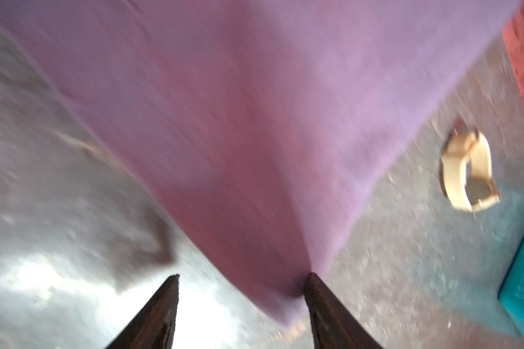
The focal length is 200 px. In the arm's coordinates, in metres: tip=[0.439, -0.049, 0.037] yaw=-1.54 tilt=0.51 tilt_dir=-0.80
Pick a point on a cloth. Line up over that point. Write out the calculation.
Cloth: pixel (334, 79)
Spot straight below the gripper: (224, 259)
Offset right in the image: about 0.065 m
Offset up in the image: about 0.099 m
Image right, in the arm's axes = (cos(yaw), sin(yaw)) = (cos(-1.54), sin(-1.54)) = (0.031, -1.000)
Image up, in the arm's axes = (-sin(yaw), cos(yaw)) = (1.000, 0.031)
Move = offset right * image right + offset up * image up = 0.065 * (0.031, -1.000) + 0.099 * (1.000, 0.031) = (0.101, -0.062) m
Target = tip + move = (0.439, -0.049) + (0.101, -0.062) = (0.540, -0.111) m
Length of the move = sqrt(0.101^2 + (-0.062)^2) = 0.119 m
Lined up before the move (within 0.02 m)? 0.119 >= 0.02, so no
